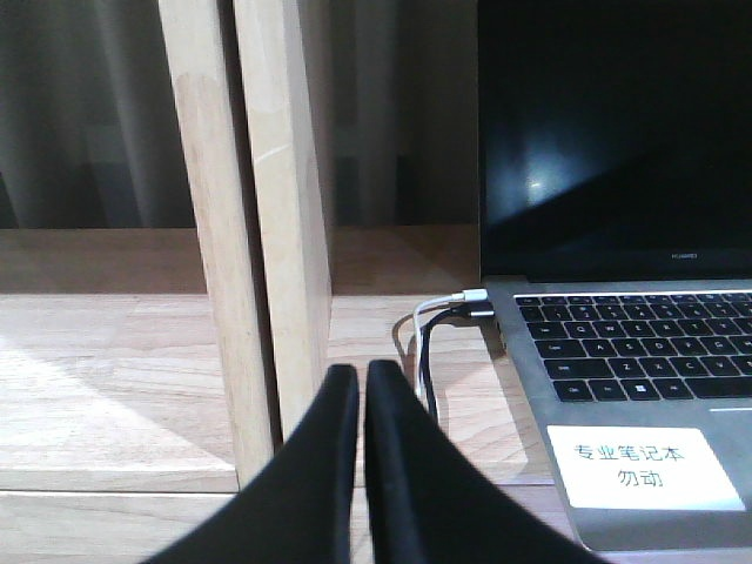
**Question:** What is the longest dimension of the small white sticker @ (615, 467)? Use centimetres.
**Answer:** About 7.8 centimetres.

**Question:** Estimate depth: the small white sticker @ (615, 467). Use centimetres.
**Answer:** It's roughly 28.6 centimetres from the lens.

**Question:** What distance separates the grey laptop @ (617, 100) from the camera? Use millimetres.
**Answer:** It's 428 millimetres away.

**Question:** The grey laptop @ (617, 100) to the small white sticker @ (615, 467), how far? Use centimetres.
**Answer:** About 26.8 centimetres, straight-line.

